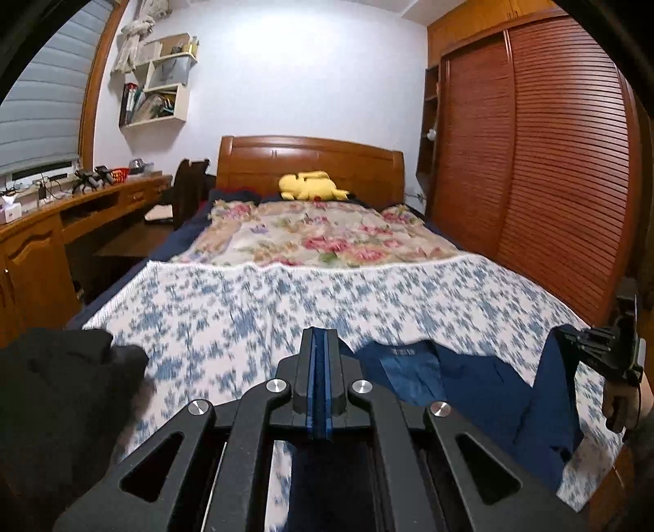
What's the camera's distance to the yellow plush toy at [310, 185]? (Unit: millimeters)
~1489 mm
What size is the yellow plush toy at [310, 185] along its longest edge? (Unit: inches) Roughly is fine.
~14 in
